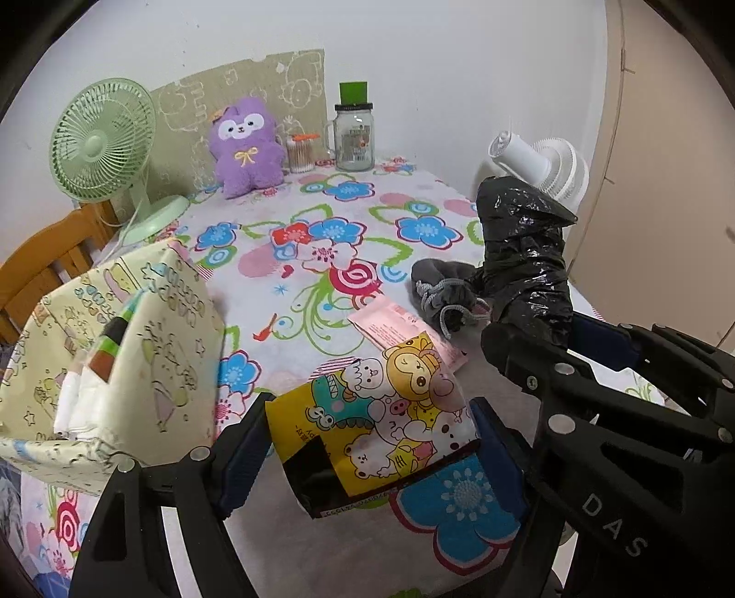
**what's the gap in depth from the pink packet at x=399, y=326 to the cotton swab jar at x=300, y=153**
27.2 cm

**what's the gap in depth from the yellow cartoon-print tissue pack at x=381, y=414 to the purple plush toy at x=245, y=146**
30.4 cm

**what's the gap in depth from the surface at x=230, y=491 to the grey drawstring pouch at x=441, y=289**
13.7 cm

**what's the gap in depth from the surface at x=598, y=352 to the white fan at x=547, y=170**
45.1 cm

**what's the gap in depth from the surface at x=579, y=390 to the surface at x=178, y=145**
36.1 cm

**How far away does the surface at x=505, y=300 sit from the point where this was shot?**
12.0 cm

